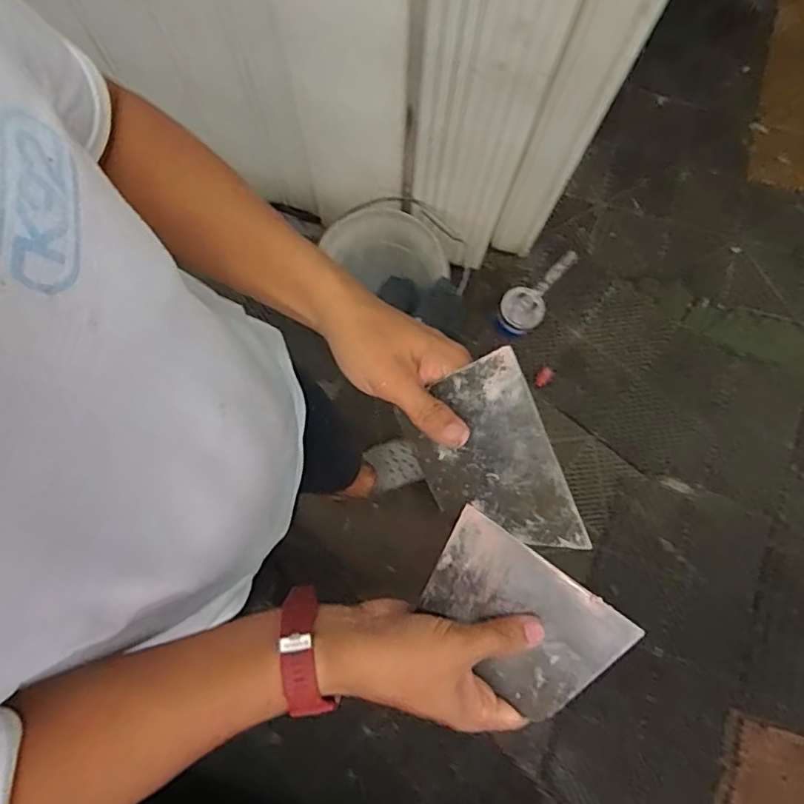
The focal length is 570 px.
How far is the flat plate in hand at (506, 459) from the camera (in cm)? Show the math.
Endpoints: (501, 346), (587, 550)
Real span ≈ 15.1 cm
Apparent span = √((587 − 501)² + (550 − 346)²) = 221 px
Distance from the camera = focal length × real span ÷ apparent span = 570 × 15.1 ÷ 221 = 38.9 cm
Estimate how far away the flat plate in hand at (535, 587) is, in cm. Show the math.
Endpoints: (461, 509), (637, 643)
Real span ≈ 15.7 cm
Apparent span = √((637 − 461)² + (643 − 509)²) = 221 px
Distance from the camera = focal length × real span ÷ apparent span = 570 × 15.7 ÷ 221 = 40.5 cm
